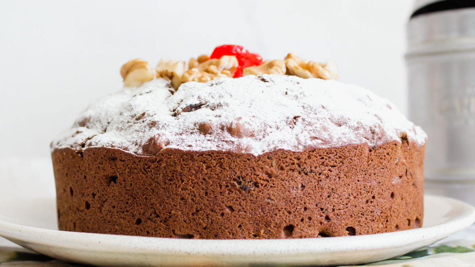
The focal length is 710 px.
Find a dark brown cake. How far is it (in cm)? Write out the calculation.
Pixel: (240, 156)
Edges: (52, 154), (422, 156)
Size in the image = sqrt((422 - 52)^2 + (156 - 154)^2) = 370 px
Physical size ≈ 18.1 cm
Distance = focal length * physical size / size in the image = 710 * 18.1 / 370 = 34.7 cm
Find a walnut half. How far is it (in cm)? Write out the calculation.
Pixel: (211, 69)
Edges: (181, 77), (238, 63)
Size in the image = sqrt((238 - 181)^2 + (77 - 63)^2) = 59 px
Physical size ≈ 3.2 cm
Distance = focal length * physical size / size in the image = 710 * 3.2 / 59 = 38.5 cm
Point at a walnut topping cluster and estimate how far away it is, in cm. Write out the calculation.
Pixel: (223, 67)
Edges: (120, 71), (335, 63)
Size in the image = sqrt((335 - 120)^2 + (71 - 63)^2) = 215 px
Physical size ≈ 11.8 cm
Distance = focal length * physical size / size in the image = 710 * 11.8 / 215 = 39.0 cm
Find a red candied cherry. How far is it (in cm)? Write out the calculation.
Pixel: (239, 55)
Edges: (214, 49), (261, 63)
Size in the image = sqrt((261 - 214)^2 + (63 - 49)^2) = 49 px
Physical size ≈ 2.8 cm
Distance = focal length * physical size / size in the image = 710 * 2.8 / 49 = 40.6 cm
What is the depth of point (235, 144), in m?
0.330
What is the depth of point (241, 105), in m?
0.344
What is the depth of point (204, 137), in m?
0.334
